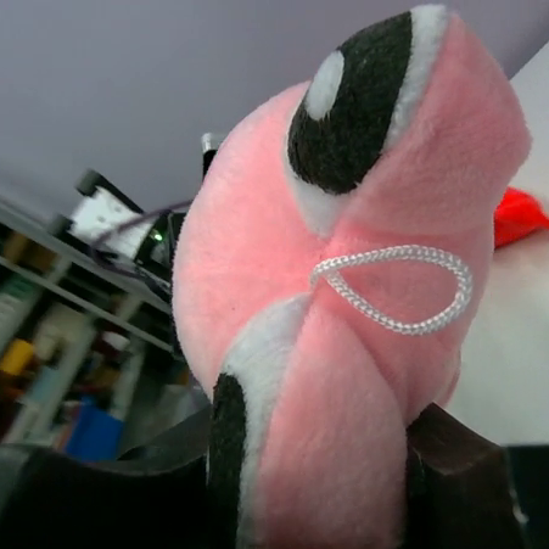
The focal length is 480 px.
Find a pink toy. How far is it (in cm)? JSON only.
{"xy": [335, 250], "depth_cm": 7.5}
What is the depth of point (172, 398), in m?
1.44
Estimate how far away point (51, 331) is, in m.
2.60
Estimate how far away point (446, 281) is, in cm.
7.9
